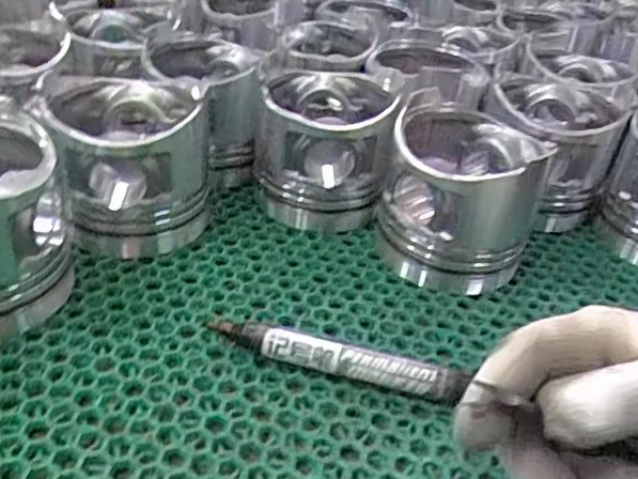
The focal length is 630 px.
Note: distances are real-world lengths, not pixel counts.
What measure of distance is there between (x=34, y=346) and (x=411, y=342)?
0.188m

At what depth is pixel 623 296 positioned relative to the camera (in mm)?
385

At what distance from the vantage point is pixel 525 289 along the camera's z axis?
38.1 centimetres

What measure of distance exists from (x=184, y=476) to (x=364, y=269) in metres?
0.167

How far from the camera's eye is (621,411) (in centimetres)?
22.1

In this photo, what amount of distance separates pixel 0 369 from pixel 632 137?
0.375m

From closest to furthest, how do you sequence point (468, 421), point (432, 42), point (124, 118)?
point (468, 421)
point (124, 118)
point (432, 42)

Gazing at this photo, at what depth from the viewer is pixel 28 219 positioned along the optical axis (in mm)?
291

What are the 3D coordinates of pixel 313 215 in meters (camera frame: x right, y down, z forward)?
(-0.003, -0.015, 0.399)

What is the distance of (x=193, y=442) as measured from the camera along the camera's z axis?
0.272 metres

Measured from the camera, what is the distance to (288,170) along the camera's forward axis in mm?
388

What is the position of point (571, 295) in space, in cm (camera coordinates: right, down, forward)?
(15.1, 3.3, 37.9)

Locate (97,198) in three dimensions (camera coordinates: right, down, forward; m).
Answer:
(-0.120, -0.022, 0.343)

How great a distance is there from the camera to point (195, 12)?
1.717 ft

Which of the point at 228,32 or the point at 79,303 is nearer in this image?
the point at 79,303

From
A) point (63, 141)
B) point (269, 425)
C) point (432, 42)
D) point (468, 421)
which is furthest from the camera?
point (432, 42)

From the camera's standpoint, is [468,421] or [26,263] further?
[26,263]

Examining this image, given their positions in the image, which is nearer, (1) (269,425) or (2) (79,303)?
(1) (269,425)

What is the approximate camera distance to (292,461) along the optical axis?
270mm

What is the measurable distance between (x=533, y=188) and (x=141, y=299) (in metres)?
0.215

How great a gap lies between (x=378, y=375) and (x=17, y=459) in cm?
15.7

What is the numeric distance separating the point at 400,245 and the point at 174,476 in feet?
0.590

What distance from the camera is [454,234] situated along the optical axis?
0.345m
